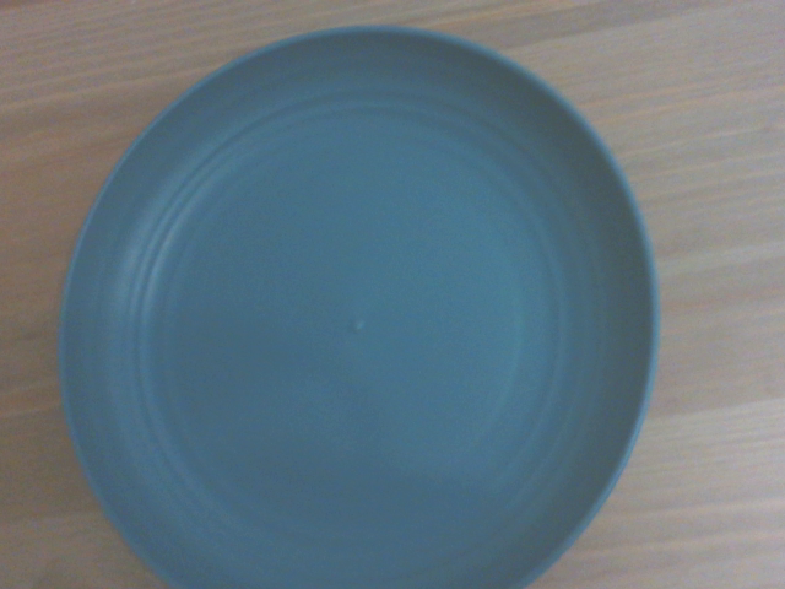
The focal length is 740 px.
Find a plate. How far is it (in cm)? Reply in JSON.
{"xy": [358, 324], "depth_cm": 26.7}
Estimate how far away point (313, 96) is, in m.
0.283
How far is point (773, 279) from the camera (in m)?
0.257
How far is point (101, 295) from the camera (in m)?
0.267
